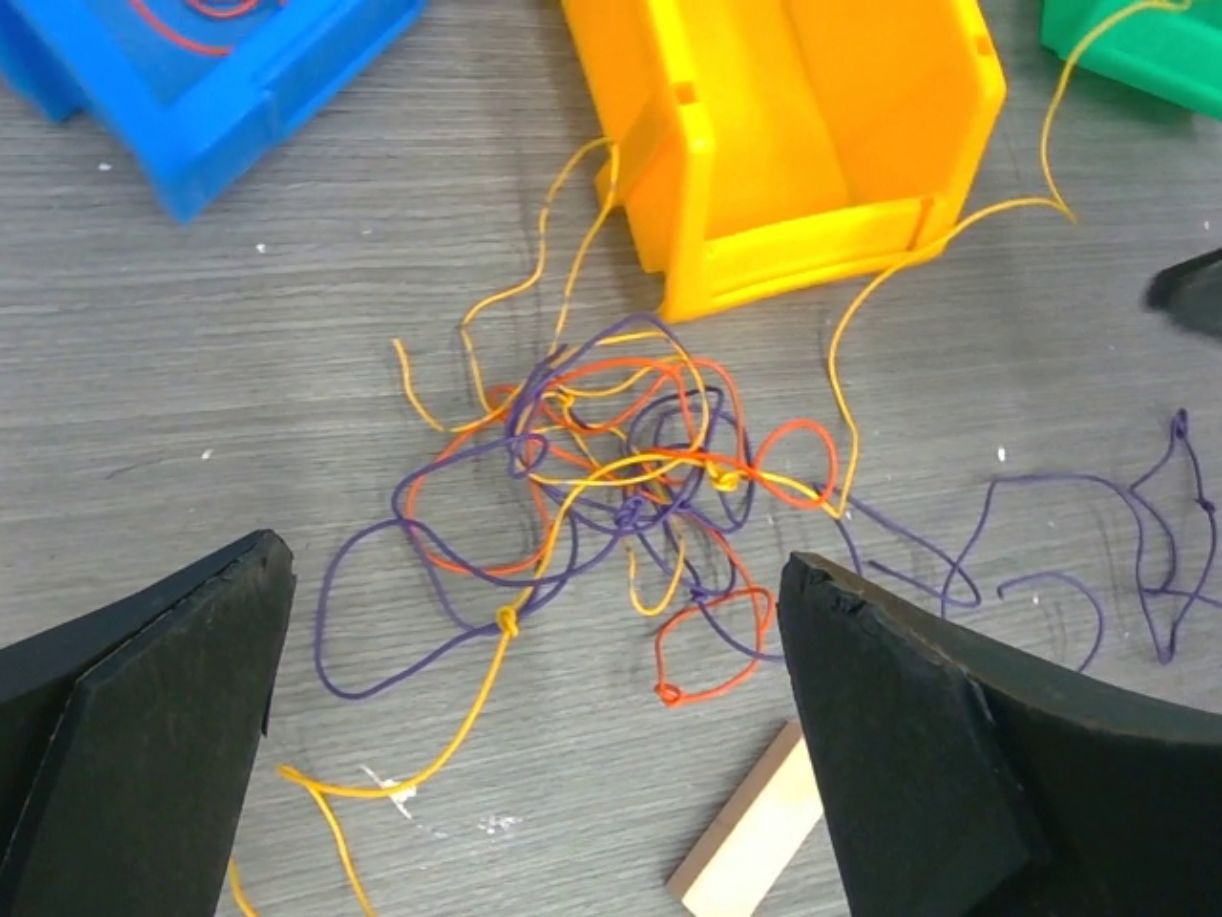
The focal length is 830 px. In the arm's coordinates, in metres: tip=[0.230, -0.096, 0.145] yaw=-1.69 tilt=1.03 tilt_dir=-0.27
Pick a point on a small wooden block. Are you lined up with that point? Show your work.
Small wooden block: at (743, 851)
Where the gripper would land if it went straight down: (441, 568)
Error right in the image: about 0.106 m
Error up in the image: about -0.097 m
Image right, in the arm's axes = (cos(yaw), sin(yaw)) = (cos(-1.69), sin(-1.69)) = (-0.119, -0.993)
Image up, in the arm's axes = (-sin(yaw), cos(yaw)) = (0.993, -0.119)
Move = error right * image right + error up * image up = 0.106 * (-0.119, -0.993) + (-0.097) * (0.993, -0.119) = (-0.109, -0.094) m
Goal = tip + move = (0.230, -0.096) + (-0.109, -0.094) = (0.121, -0.190) m
Length of the move = sqrt((-0.109)^2 + (-0.094)^2) = 0.144 m
Lined up (within 0.02 m)? 0.144 >= 0.02, so no
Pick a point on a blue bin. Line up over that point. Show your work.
Blue bin: at (197, 109)
Where the gripper would land if it went straight down: (441, 568)
Error right in the image: about -0.076 m
Error up in the image: about 0.125 m
Image right, in the arm's axes = (cos(yaw), sin(yaw)) = (cos(-1.69), sin(-1.69)) = (-0.119, -0.993)
Image up, in the arm's axes = (-sin(yaw), cos(yaw)) = (0.993, -0.119)
Move = error right * image right + error up * image up = -0.076 * (-0.119, -0.993) + 0.125 * (0.993, -0.119) = (0.133, 0.061) m
Goal = tip + move = (0.230, -0.096) + (0.133, 0.061) = (0.363, -0.035) m
Length of the move = sqrt(0.133^2 + 0.061^2) = 0.146 m
Lined up before the move (within 0.02 m)? 0.146 >= 0.02, so no
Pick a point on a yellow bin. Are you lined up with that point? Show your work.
Yellow bin: at (800, 113)
Where the gripper would land if it went straight down: (441, 568)
Error right in the image: about 0.145 m
Error up in the image: about 0.188 m
Image right, in the arm's axes = (cos(yaw), sin(yaw)) = (cos(-1.69), sin(-1.69)) = (-0.119, -0.993)
Image up, in the arm's axes = (-sin(yaw), cos(yaw)) = (0.993, -0.119)
Move = error right * image right + error up * image up = 0.145 * (-0.119, -0.993) + 0.188 * (0.993, -0.119) = (0.169, -0.166) m
Goal = tip + move = (0.230, -0.096) + (0.169, -0.166) = (0.399, -0.262) m
Length of the move = sqrt(0.169^2 + (-0.166)^2) = 0.237 m
Lined up (within 0.02 m)? 0.237 >= 0.02, so no
